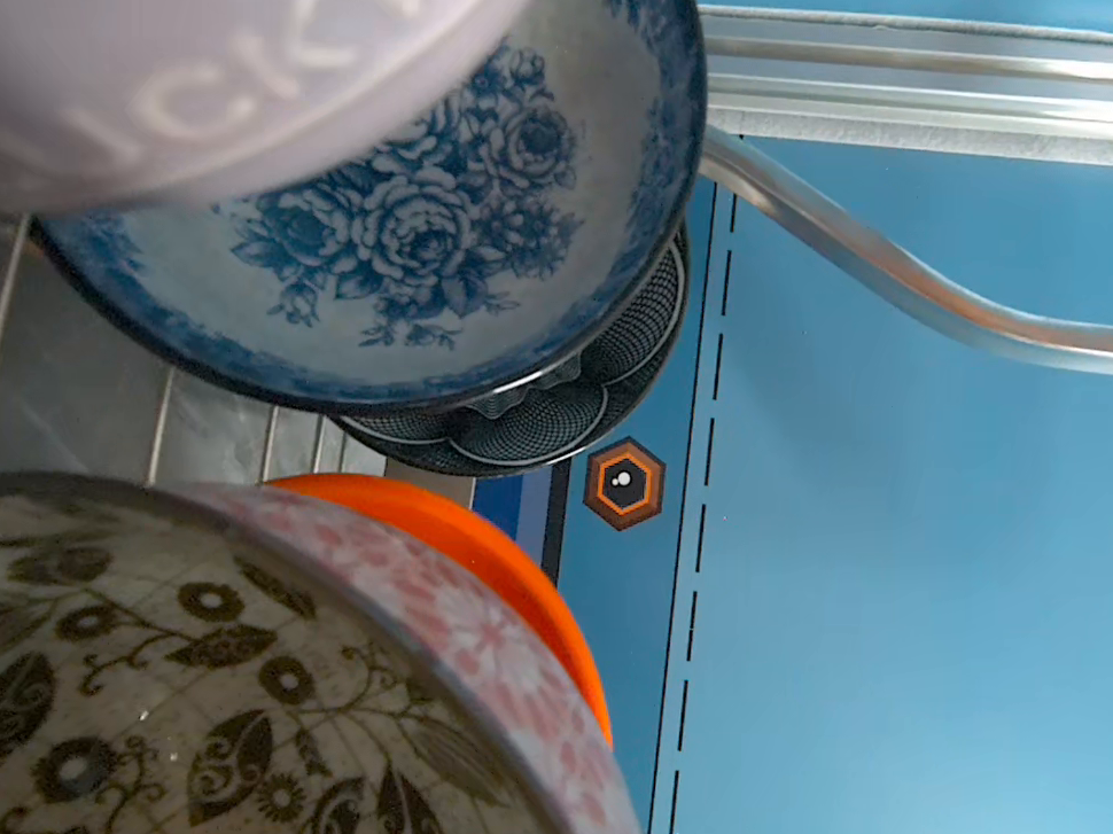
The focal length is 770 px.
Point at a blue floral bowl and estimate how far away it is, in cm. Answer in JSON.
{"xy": [404, 283], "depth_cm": 17.3}
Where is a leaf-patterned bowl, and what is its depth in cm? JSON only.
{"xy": [181, 790], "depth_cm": 12.2}
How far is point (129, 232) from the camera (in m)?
0.136
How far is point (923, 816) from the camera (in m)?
0.402
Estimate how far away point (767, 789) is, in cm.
40.9
